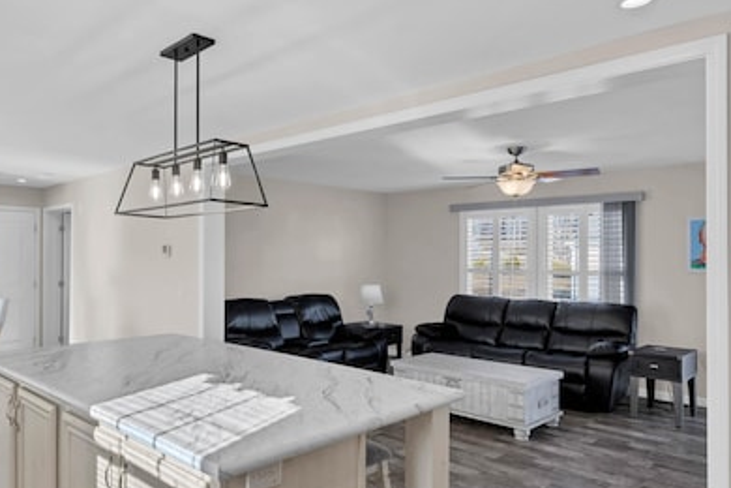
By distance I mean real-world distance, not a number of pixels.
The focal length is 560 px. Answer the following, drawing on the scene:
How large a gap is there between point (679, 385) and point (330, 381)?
13.4ft

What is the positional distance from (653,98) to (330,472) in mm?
3324

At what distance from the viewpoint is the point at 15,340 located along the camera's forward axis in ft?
23.6

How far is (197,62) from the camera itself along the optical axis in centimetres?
267

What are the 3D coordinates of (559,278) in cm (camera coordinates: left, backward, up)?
(-228, -721, -43)

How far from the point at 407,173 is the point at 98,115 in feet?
12.5

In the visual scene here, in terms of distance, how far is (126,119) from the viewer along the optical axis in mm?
3869

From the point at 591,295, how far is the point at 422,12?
17.7 ft

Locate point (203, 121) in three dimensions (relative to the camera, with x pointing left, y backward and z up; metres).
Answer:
(1.18, -3.91, 0.88)

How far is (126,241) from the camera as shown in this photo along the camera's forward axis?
5.93 meters

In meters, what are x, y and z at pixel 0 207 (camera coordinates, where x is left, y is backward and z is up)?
(4.96, -6.96, 0.50)

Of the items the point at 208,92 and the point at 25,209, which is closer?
the point at 208,92

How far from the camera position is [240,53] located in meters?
2.73

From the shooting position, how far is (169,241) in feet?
17.6

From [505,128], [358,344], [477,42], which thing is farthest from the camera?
[358,344]

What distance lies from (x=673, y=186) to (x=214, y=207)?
4.81 meters

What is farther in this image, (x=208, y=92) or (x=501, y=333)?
(x=501, y=333)

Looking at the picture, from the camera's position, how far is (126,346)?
9.81 ft

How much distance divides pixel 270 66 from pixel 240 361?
5.02ft

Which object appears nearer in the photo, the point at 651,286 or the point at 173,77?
the point at 173,77

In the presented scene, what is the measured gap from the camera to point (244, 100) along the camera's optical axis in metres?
3.49

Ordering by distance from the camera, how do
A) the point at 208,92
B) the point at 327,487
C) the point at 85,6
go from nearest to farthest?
1. the point at 327,487
2. the point at 85,6
3. the point at 208,92

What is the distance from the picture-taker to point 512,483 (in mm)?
3711
